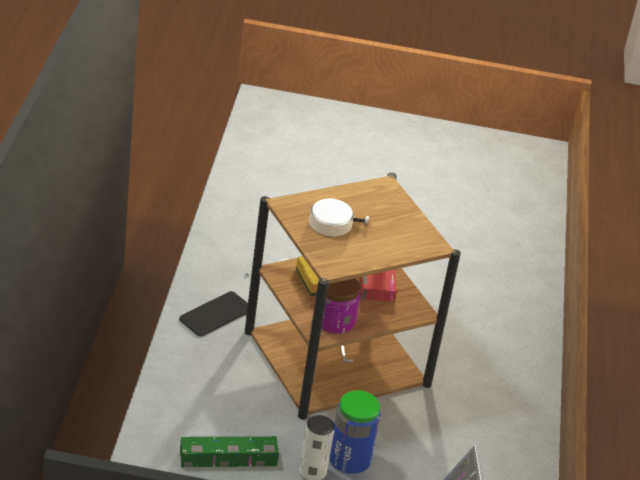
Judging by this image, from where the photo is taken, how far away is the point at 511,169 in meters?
3.991

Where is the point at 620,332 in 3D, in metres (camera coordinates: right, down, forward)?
(0.878, 0.270, 4.630)

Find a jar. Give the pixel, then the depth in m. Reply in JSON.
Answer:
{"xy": [355, 432], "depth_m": 3.014}

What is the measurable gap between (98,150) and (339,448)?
3.923ft

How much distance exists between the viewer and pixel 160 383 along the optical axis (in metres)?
3.226

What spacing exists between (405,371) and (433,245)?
0.345 meters

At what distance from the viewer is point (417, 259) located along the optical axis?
3.071 metres

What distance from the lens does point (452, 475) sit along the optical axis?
2937 mm

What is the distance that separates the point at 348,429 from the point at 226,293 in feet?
1.875

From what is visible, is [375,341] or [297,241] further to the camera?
[375,341]

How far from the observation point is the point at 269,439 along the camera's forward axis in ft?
10.118

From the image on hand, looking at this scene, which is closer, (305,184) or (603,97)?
(305,184)

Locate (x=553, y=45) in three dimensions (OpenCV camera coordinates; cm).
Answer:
(87.2, -72.6, 591.6)

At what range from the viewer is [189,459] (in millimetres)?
3038

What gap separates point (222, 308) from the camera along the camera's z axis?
3422 mm

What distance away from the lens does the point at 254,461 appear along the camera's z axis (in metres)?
3.065

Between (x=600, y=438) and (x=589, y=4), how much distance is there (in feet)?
8.020

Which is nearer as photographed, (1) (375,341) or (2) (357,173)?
(1) (375,341)
